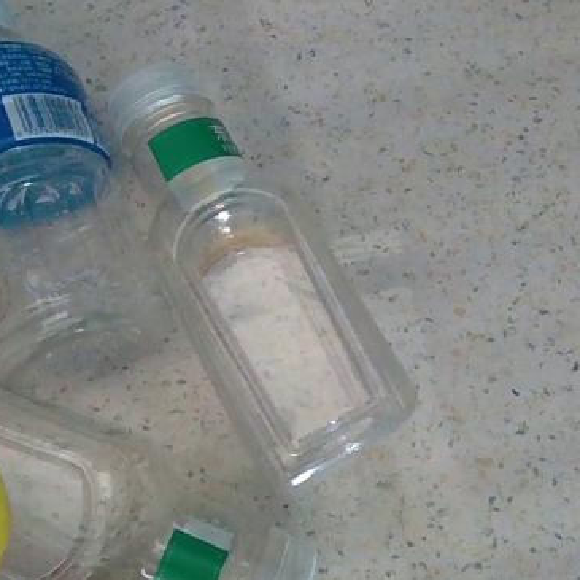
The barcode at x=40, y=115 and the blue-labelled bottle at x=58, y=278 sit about 6.1cm from each other.
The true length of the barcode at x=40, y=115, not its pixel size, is 2.8cm.
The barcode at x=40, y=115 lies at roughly 22.0cm from the camera.
